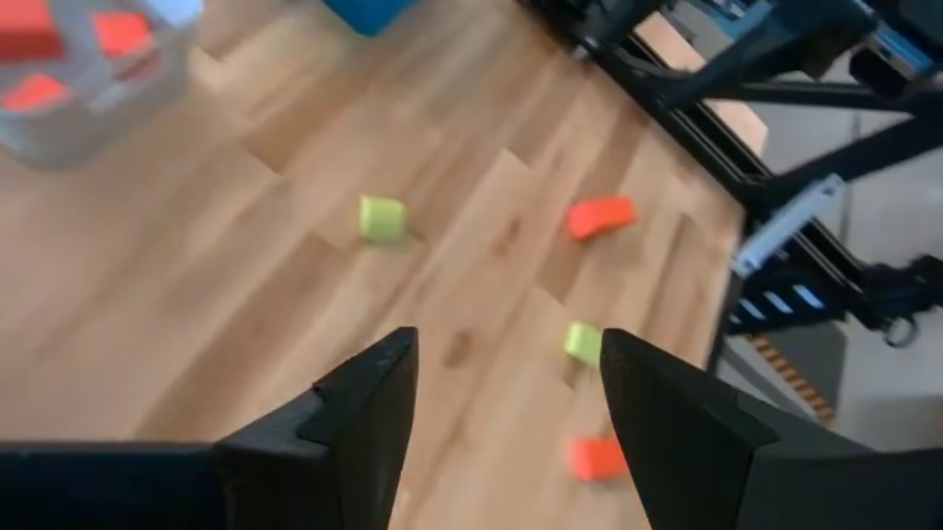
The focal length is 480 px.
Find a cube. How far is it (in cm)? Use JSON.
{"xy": [31, 37], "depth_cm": 29.4}
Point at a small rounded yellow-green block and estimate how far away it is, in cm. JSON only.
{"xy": [380, 211], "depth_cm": 37.7}
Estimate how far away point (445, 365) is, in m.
0.382
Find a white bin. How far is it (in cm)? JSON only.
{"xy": [50, 134], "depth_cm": 26.4}
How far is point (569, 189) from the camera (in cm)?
49.8
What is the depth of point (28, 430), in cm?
25.8
